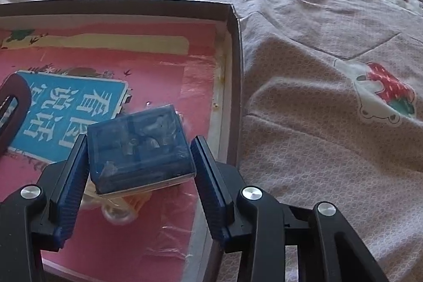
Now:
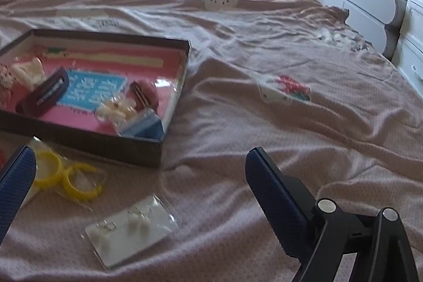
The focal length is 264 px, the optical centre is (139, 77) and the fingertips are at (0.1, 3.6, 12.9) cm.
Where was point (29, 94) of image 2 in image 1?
out of view
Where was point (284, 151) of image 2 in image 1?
[405, 241]
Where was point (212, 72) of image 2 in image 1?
[278, 65]
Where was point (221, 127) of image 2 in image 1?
[308, 195]
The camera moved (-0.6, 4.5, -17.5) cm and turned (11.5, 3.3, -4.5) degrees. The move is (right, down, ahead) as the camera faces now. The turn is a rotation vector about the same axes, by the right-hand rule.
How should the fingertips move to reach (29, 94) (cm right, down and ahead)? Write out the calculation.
Match in image 1: out of view, so can't triangulate
Depth by eye ≈ 29.9 cm
Right of the camera ≈ -13.3 cm
Down from the camera ≈ 2.1 cm
Offset = (right, down, depth) - fingertips = (-13.3, 2.1, 29.9) - (0.1, 3.6, 12.9) = (-13.4, -1.5, 17.0) cm
Between the fingers? no
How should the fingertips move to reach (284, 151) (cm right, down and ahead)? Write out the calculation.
Match in image 1: (405, 241)
Lens distortion: too large to triangulate
Depth by eye ≈ 22.7 cm
Right of the camera ≈ 14.4 cm
Down from the camera ≈ 7.4 cm
Offset = (right, down, depth) - fingertips = (14.4, 7.4, 22.7) - (0.1, 3.6, 12.9) = (14.3, 3.8, 9.8) cm
Between the fingers? no
